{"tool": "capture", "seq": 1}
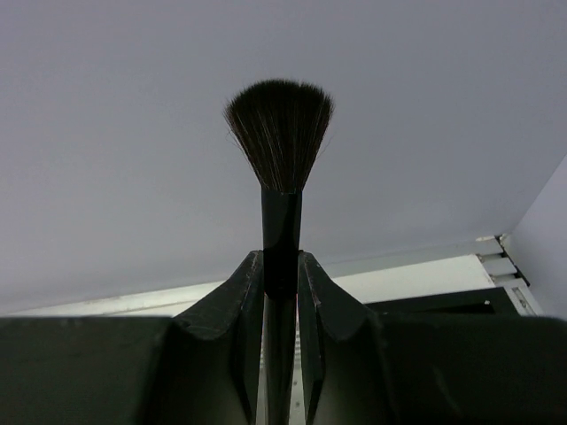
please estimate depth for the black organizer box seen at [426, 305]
23.8 cm.
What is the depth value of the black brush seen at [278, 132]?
10.9 cm.
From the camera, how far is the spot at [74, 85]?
23.4 cm.
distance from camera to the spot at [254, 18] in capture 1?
21.9 cm.
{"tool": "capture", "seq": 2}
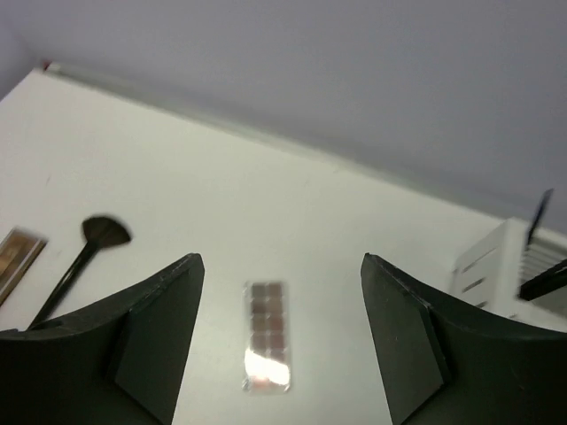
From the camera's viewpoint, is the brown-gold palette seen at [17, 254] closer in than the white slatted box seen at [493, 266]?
No.
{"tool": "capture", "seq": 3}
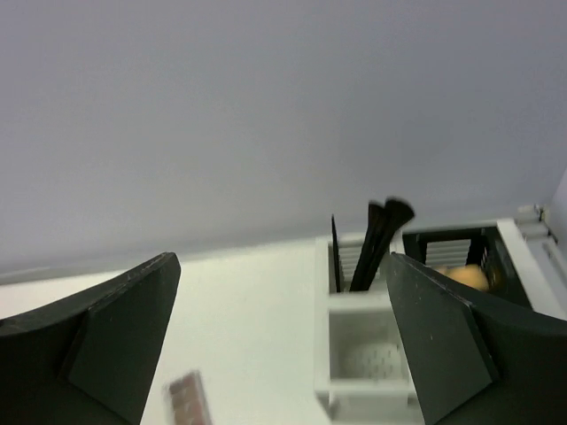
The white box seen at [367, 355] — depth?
44.3 cm.
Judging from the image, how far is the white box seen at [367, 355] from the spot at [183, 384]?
26.4 cm.
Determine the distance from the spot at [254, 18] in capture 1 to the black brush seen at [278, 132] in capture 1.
14.8 cm.
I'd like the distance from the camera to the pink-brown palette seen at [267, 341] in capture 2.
42.1 cm.
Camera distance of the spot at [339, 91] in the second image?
46.5 cm.
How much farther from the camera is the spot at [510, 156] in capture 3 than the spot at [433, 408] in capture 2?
42.0 cm.
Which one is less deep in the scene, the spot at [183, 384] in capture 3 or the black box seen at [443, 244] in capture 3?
The black box seen at [443, 244] in capture 3.
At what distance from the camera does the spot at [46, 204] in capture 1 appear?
30.6 cm.
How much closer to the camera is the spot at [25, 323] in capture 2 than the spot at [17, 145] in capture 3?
7.3 cm.
